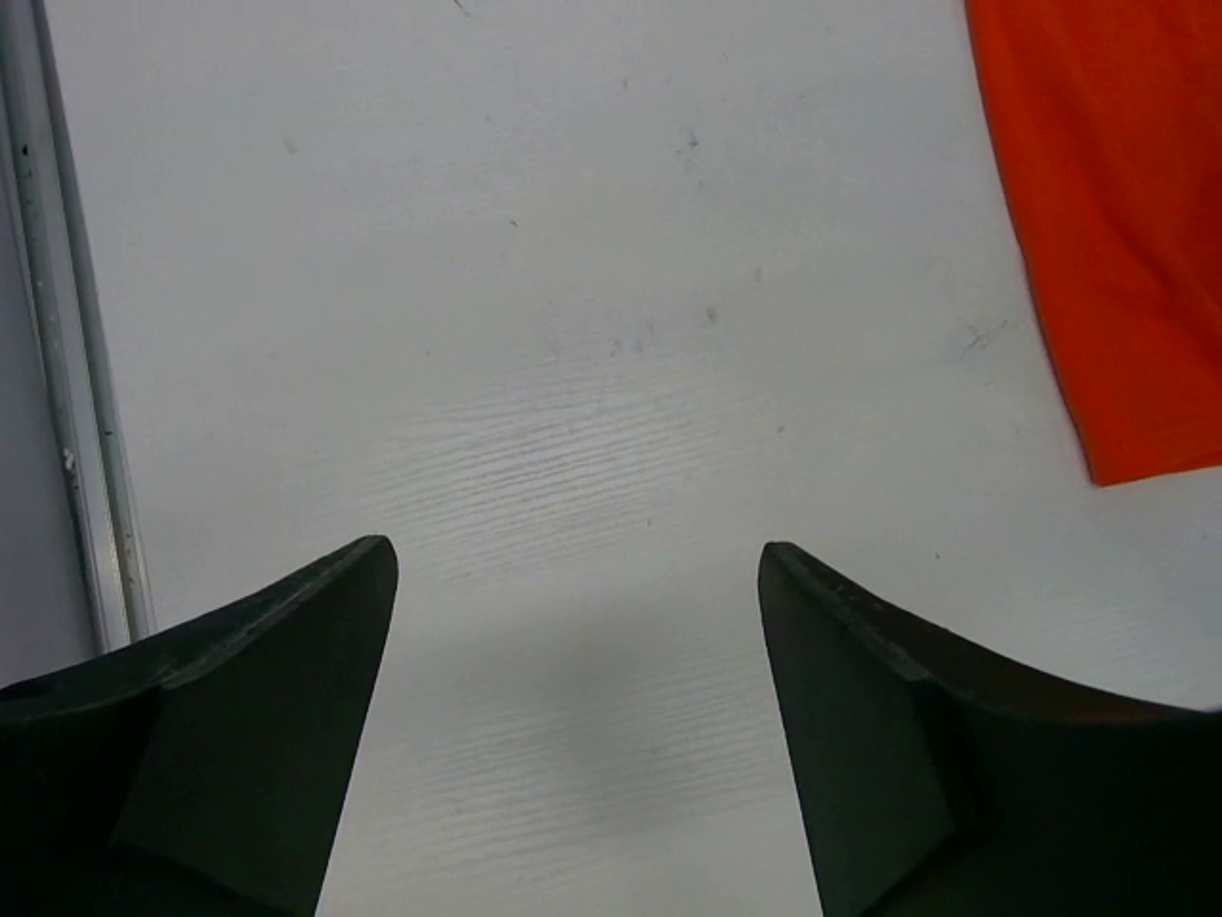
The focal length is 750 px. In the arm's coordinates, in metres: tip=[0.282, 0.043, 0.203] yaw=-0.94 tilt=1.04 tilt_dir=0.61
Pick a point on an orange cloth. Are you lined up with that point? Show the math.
Orange cloth: pixel (1100, 90)
Spot straight below the gripper: (574, 574)
Offset right in the image: about 0.255 m
Offset up in the image: about 0.237 m
Image right, in the arm's axes = (cos(yaw), sin(yaw)) = (cos(-0.94), sin(-0.94)) = (0.590, -0.808)
Image up, in the arm's axes = (-sin(yaw), cos(yaw)) = (0.808, 0.590)
Move = offset right * image right + offset up * image up = 0.255 * (0.590, -0.808) + 0.237 * (0.808, 0.590) = (0.342, -0.066) m
Goal = tip + move = (0.282, 0.043) + (0.342, -0.066) = (0.624, -0.023) m
Distance to move = sqrt(0.342^2 + (-0.066)^2) = 0.348 m
Lined up (within 0.02 m)? 0.348 >= 0.02, so no
